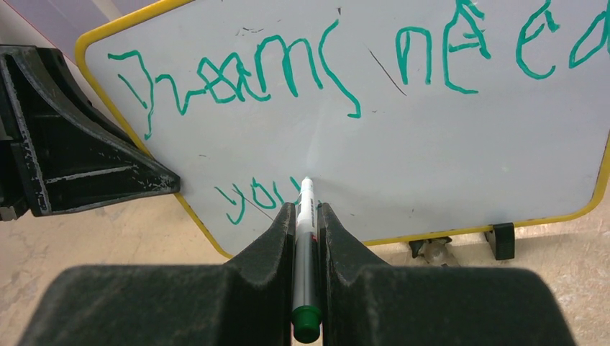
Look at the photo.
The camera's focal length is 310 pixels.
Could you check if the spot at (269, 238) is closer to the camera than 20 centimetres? yes
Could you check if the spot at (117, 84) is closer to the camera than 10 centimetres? no
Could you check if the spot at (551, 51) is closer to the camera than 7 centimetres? no
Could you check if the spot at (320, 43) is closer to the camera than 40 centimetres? yes
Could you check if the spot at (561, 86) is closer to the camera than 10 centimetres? no
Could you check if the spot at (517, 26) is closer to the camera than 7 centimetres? no
